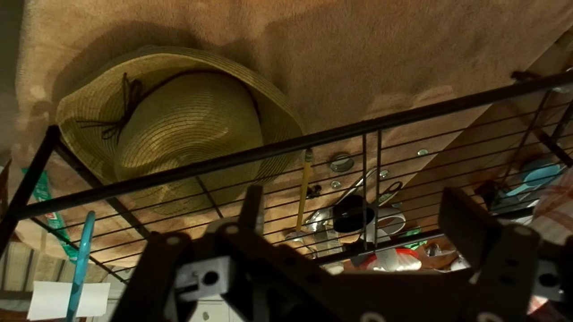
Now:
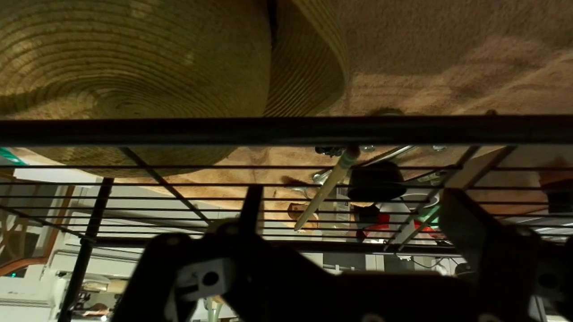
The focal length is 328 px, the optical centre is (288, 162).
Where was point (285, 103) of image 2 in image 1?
[273, 159]
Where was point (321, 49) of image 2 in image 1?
[286, 121]
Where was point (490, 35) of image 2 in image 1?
[375, 95]
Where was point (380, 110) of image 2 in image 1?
[334, 155]
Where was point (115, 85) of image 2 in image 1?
[190, 151]
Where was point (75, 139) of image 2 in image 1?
[180, 175]
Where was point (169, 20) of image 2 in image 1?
[216, 114]
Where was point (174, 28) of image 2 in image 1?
[219, 117]
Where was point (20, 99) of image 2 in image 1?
[147, 166]
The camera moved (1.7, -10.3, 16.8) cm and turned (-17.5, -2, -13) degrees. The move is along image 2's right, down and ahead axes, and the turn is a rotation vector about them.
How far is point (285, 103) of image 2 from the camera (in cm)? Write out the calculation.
Match in image 1: (273, 159)
Lens distortion: small
Corrected for the turn = (273, 159) rotated by (17.5, 2, 13) degrees = (297, 54)
Disparity in y = 54 − 103 = -49 px
Pixels from centre = 54 − 162 = -108 px
Depth = (focal length × move down − pixels from centre × move ahead) ÷ disparity = (328 × (-10.3) − (-108) × 16.8) ÷ (-49) = (-3378.4 − (-1814.4)) ÷ (-49) = -1564 ÷ (-49) = 31.9 cm
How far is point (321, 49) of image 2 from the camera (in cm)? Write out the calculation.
Match in image 1: (286, 121)
Lens distortion: small
Corrected for the turn = (286, 121) rotated by (17.5, 2, 13) degrees = (320, 15)
Disparity in y = 15 − 49 = -34 px
Pixels from centre = 15 − 162 = -147 px
Depth = (focal length × move down − pixels from centre × move ahead) ÷ disparity = (328 × (-10.3) − (-147) × 16.8) ÷ (-34) = (-3378.4 − (-2469.6)) ÷ (-34) = -908.8 ÷ (-34) = 26.7 cm
